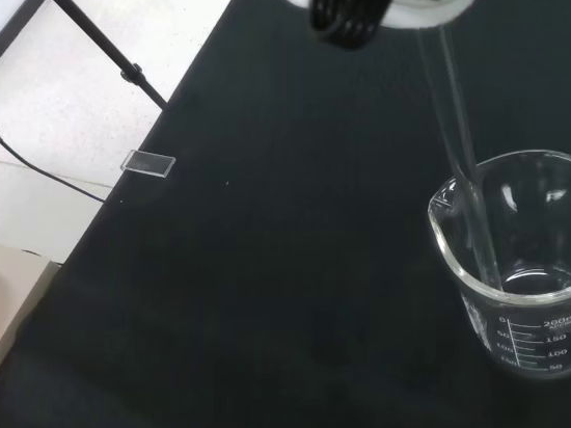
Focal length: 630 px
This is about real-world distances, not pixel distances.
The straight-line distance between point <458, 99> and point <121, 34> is 1792 mm.
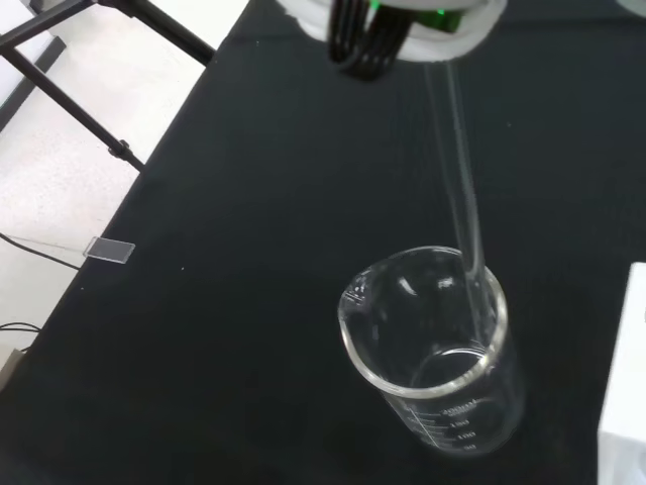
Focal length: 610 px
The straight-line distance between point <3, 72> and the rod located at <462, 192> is 2251 mm.
